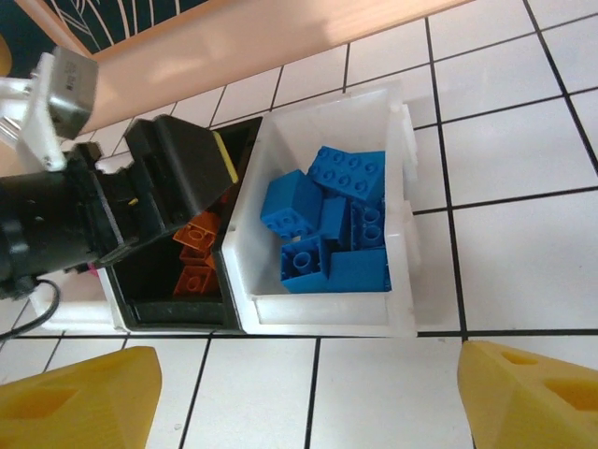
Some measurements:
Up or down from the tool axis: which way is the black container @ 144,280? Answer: down
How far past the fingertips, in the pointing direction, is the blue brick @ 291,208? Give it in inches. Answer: 6.8
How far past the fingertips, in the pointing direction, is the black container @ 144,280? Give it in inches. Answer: 7.1
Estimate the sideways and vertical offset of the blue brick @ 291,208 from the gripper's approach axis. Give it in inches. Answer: left: 0.3 / down: 1.3
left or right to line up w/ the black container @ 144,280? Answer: left
